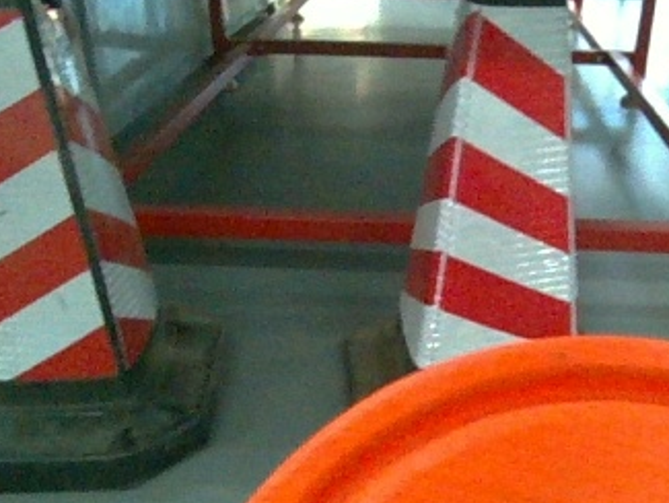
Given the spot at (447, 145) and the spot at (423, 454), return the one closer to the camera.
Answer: Going with the spot at (423, 454).
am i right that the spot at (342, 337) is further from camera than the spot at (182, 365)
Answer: Yep.
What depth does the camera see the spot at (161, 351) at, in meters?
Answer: I'd estimate 1.116 m.
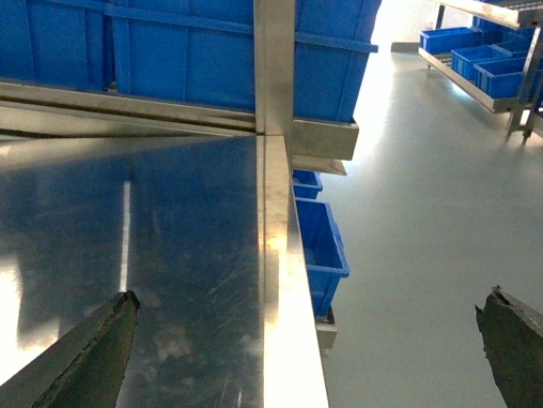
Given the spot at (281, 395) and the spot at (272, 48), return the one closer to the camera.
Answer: Going with the spot at (281, 395).
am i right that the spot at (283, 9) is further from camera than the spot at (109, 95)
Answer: Nope.
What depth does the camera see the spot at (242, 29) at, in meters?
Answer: I'd estimate 0.733 m.
